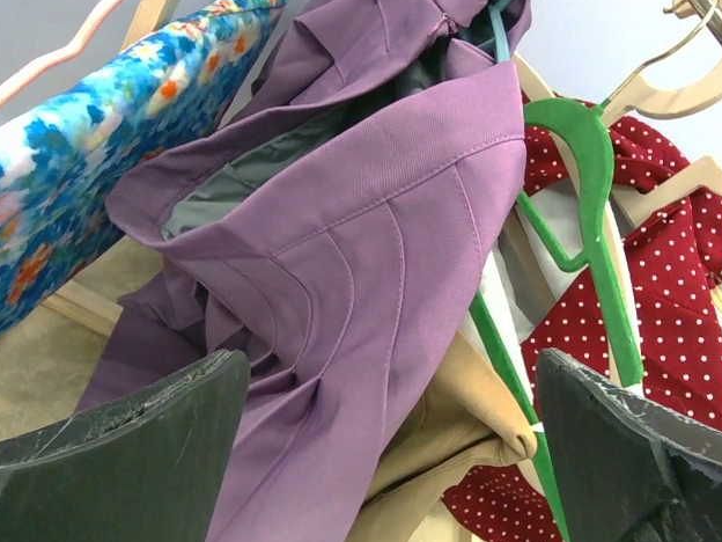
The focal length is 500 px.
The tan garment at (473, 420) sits 268 mm from the camera.
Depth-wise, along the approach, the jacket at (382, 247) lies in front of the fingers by 96 mm.
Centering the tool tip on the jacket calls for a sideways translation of 9 mm to the left.
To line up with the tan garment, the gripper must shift right.
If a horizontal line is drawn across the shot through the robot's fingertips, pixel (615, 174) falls above it.
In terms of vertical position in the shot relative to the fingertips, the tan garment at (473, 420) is further down.
